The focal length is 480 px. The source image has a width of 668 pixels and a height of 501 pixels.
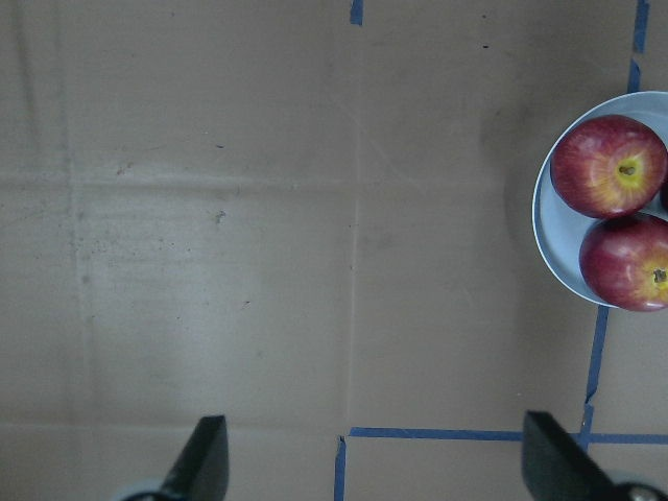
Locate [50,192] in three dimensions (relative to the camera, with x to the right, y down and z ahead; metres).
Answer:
(-0.257, -0.049, 0.427)

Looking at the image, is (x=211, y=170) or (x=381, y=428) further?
(x=381, y=428)

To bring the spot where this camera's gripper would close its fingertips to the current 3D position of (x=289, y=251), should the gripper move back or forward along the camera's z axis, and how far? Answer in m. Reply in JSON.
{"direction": "forward", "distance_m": 0.279}

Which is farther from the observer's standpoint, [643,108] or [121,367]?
[121,367]

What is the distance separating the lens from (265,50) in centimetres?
40.5

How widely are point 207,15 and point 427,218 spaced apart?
254 mm

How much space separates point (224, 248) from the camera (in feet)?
1.437

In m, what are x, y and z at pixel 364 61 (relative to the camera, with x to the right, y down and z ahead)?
(0.021, -0.157, 0.407)

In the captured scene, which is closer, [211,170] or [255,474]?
[211,170]

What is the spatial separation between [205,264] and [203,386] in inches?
4.75

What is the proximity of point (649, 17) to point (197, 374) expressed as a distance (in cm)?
50.8

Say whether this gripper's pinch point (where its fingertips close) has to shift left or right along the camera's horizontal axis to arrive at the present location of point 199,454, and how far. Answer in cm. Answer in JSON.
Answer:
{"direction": "left", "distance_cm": 4.6}

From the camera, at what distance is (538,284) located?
444mm

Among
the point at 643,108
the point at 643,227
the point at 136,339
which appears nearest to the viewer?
the point at 643,227

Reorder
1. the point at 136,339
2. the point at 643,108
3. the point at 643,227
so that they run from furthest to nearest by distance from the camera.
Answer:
1. the point at 136,339
2. the point at 643,108
3. the point at 643,227

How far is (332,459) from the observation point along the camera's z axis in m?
0.478

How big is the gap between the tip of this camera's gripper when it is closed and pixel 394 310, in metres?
0.292

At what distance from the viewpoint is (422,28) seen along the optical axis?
1.320 ft

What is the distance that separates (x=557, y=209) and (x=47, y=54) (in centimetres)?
45.7

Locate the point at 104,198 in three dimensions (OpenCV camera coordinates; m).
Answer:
(-0.209, -0.043, 0.429)

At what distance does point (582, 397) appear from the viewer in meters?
0.465

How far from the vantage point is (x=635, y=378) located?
46.1cm

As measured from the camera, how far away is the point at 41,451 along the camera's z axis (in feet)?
1.564

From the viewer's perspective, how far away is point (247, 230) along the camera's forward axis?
0.435 m

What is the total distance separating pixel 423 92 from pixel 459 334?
0.222 m

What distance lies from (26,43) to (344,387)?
41.2 centimetres

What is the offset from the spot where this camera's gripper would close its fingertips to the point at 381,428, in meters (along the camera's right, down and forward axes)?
(0.029, 0.117, 0.312)
